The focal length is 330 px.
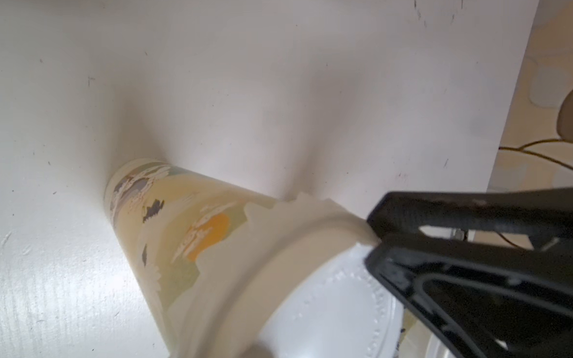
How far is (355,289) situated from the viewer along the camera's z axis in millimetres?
116

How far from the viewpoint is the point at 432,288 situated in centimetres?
12.9

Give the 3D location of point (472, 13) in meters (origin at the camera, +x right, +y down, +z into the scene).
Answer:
(0.224, -0.194, 0.485)

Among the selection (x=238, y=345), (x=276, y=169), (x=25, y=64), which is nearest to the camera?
(x=238, y=345)

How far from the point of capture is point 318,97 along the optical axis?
331 mm

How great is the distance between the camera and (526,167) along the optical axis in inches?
27.32

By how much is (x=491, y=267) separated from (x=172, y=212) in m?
0.115

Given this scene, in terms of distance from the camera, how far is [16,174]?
16.9 cm

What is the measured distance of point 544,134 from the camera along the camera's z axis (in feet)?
2.211

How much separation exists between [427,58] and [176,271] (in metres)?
0.419

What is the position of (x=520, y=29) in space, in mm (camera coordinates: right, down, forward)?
(338, -207, 592)

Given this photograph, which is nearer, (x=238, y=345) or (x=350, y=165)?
(x=238, y=345)

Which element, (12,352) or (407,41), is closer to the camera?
(12,352)

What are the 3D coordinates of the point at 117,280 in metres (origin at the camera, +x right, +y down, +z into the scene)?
(-0.130, 0.073, 0.227)

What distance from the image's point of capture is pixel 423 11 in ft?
1.357

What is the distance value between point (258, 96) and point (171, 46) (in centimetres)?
8.5

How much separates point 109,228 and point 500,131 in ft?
2.119

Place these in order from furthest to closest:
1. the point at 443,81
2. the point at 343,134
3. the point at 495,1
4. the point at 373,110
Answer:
1. the point at 495,1
2. the point at 443,81
3. the point at 373,110
4. the point at 343,134

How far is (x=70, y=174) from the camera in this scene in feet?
0.625

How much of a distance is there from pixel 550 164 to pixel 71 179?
75.1 cm

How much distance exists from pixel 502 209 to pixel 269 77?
198 mm

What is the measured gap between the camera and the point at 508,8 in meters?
0.551
